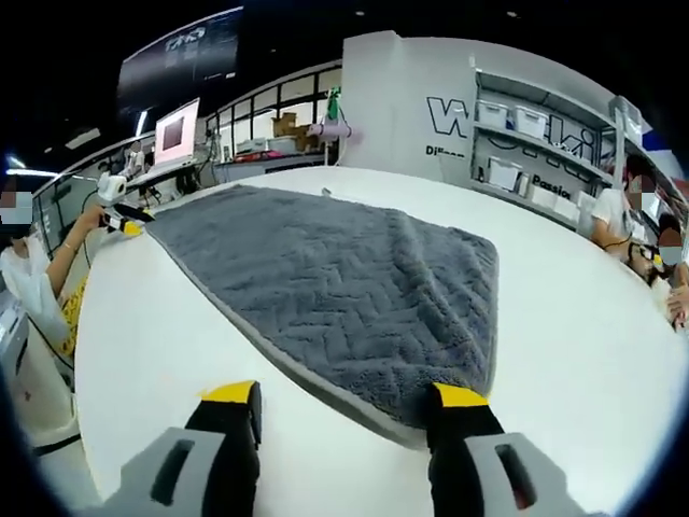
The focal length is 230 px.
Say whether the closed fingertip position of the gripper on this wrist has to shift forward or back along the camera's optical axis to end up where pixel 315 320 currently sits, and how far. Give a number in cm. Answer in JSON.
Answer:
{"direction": "forward", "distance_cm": 3.5}

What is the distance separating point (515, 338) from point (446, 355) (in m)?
0.080

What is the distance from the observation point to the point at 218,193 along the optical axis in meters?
0.565

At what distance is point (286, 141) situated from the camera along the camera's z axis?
2314 millimetres

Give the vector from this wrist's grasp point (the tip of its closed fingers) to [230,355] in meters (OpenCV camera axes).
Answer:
(-0.090, -0.001, 0.007)

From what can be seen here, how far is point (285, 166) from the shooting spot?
2.239 m

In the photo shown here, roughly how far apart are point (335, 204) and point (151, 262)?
33.7cm

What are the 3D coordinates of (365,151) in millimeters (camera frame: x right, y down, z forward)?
(251, -1556, 2483)

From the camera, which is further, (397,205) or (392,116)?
(392,116)

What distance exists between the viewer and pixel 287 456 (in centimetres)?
8.4

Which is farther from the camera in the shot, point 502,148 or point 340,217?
point 502,148

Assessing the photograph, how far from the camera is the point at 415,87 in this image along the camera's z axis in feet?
5.999

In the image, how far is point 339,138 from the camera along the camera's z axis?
2271 mm

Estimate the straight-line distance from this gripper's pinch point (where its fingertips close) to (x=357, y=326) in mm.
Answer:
36

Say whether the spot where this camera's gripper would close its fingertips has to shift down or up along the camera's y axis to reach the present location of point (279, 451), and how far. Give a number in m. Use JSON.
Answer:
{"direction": "down", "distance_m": 0.032}

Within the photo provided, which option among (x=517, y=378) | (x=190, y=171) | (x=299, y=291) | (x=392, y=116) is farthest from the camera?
(x=392, y=116)

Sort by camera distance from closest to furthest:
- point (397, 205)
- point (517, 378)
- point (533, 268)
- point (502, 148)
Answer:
1. point (517, 378)
2. point (533, 268)
3. point (397, 205)
4. point (502, 148)

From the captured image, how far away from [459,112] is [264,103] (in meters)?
3.908

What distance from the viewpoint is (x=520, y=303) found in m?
0.188

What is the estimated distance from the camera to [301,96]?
9.838 ft

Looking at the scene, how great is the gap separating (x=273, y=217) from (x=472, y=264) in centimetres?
30.5

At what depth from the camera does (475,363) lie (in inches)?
4.92

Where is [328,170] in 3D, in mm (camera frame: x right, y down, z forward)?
(-77, -503, 984)

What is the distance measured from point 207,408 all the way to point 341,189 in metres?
0.595

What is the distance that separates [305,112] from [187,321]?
4.165 metres

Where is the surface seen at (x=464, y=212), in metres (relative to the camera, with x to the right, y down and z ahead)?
(0.279, -0.151, 0.463)

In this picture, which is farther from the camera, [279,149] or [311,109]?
[311,109]
